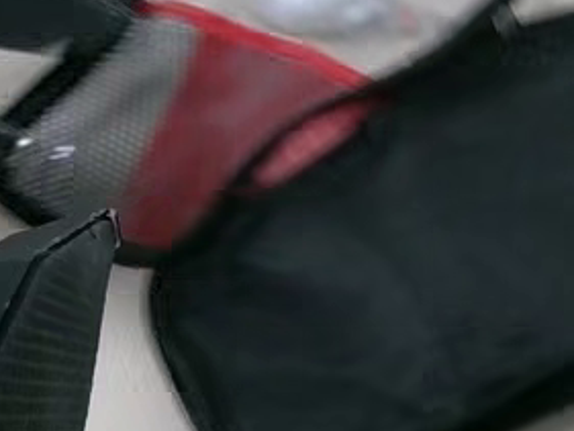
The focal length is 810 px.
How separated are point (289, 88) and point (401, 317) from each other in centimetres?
11.3

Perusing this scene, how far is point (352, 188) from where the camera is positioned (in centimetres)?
28.6

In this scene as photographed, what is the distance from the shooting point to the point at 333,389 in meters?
0.238

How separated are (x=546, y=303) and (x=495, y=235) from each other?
3.0 cm

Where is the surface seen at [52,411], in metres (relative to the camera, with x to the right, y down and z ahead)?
(-0.023, 0.019, 0.082)

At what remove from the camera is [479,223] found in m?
0.269

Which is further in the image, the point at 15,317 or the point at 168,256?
the point at 168,256

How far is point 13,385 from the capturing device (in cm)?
7.2

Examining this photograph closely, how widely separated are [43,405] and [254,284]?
188mm

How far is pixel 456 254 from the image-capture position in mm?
262

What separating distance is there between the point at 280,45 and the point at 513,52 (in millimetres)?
95

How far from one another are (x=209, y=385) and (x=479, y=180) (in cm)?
11.5

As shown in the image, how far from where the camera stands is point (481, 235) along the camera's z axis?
26.5 centimetres

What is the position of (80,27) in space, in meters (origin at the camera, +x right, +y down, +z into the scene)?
(-0.074, -0.068, 0.286)

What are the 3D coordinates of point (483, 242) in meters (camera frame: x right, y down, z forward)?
(0.064, 0.008, 0.263)

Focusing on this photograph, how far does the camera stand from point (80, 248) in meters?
0.092

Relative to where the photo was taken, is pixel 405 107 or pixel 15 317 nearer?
pixel 15 317

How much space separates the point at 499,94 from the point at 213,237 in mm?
122

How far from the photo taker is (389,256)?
266mm

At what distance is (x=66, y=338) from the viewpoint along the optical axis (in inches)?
3.41
